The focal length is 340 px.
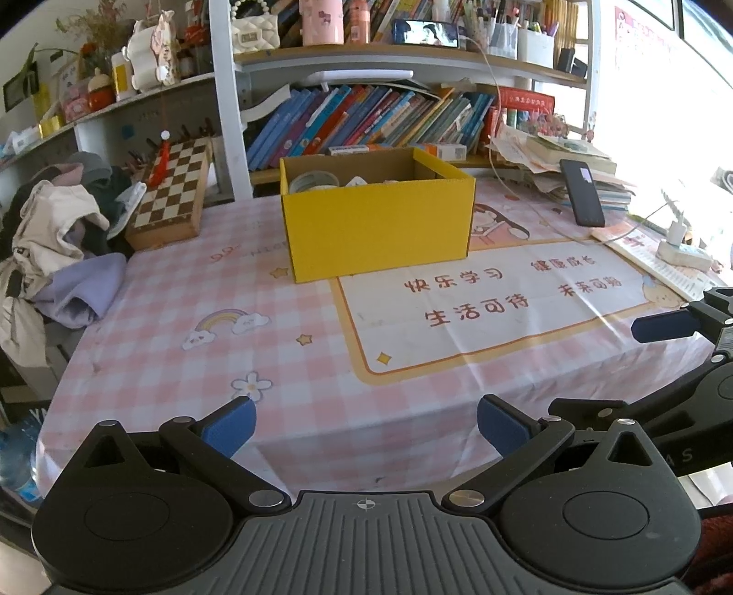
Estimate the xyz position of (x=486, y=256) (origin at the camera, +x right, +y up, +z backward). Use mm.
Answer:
(172, 85, -469)

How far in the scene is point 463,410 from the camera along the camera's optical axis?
0.931 feet

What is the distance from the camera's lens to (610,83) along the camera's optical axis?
2.151 ft

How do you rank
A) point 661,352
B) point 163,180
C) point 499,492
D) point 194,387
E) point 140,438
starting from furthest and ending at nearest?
1. point 163,180
2. point 661,352
3. point 194,387
4. point 140,438
5. point 499,492

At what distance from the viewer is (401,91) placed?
690mm

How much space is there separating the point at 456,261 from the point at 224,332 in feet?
1.033

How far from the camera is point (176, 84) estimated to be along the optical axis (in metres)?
0.532

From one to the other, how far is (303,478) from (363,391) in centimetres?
10.2

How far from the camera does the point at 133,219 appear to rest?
20.38 inches

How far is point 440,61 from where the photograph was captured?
67.5 cm

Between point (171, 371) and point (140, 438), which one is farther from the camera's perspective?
point (171, 371)

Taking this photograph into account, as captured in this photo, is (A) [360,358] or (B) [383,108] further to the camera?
(B) [383,108]

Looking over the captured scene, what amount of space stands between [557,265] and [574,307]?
106mm

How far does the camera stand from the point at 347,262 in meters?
0.421

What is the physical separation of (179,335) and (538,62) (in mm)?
958

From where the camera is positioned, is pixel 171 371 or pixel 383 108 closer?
pixel 171 371

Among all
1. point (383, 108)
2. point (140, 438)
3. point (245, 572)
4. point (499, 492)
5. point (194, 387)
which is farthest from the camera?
point (383, 108)

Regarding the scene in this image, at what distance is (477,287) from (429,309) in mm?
81

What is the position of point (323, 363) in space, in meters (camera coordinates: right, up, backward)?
(-0.042, -0.045, -0.319)

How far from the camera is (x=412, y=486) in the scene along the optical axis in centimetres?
35.7

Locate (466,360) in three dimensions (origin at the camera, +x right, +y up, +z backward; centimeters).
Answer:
(9.4, -4.3, -31.6)

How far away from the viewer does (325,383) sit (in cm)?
29.9

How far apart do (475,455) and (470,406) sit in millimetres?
111
